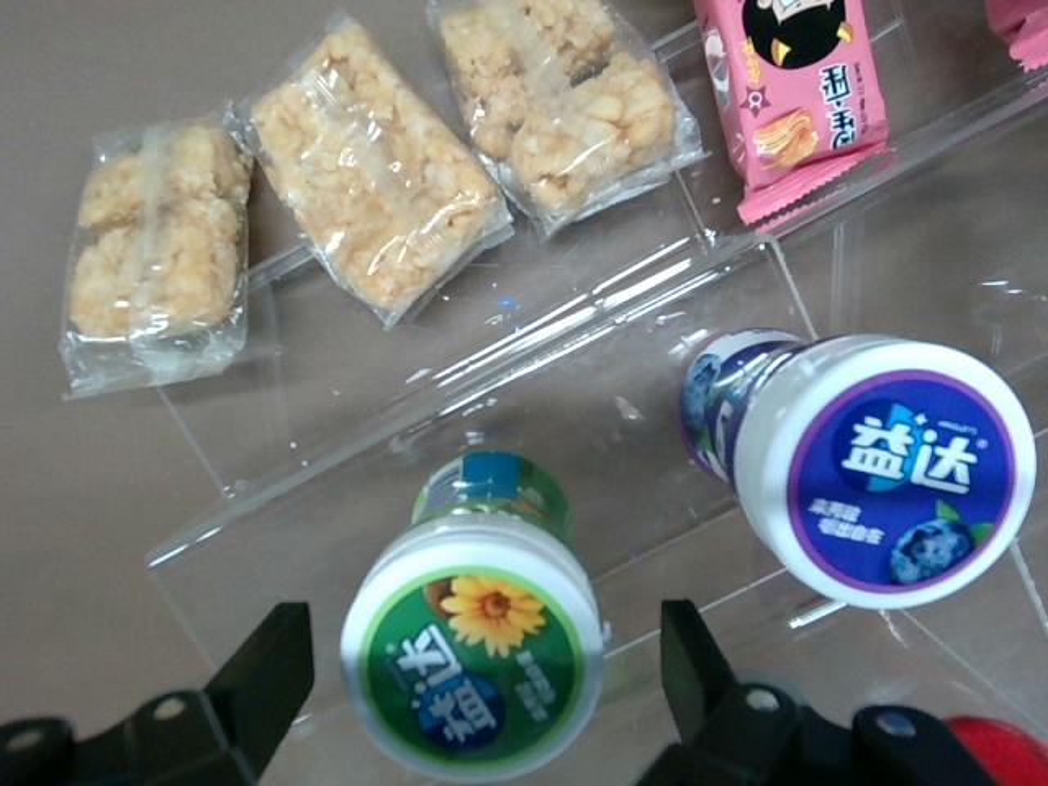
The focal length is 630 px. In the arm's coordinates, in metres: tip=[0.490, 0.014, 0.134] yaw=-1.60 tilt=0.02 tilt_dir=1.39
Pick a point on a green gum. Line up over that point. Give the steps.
Green gum: pixel (474, 645)
Going straight down, the gripper lands at: (491, 610)
Offset right in the image ≈ -0.001 m
Offset up in the image ≈ 0.007 m (measured parallel to the ground, though from here the point appears below the landing spot)
Image right, in the arm's axes = (cos(yaw), sin(yaw)) = (cos(-1.60), sin(-1.60)) = (-0.029, -1.000)
Image up, in the arm's axes = (-sin(yaw), cos(yaw)) = (1.000, -0.029)
Move = offset right · image right + offset up · image up = -0.001 · (-0.029, -1.000) + 0.007 · (1.000, -0.029) = (0.007, 0.001) m
New position = tip + move = (0.490, 0.014) + (0.007, 0.001) = (0.497, 0.015) m
Length of the move = √(0.007² + 0.001²) = 0.007 m
Lined up before the move (within 0.02 m)? 0.007 < 0.02, so yes
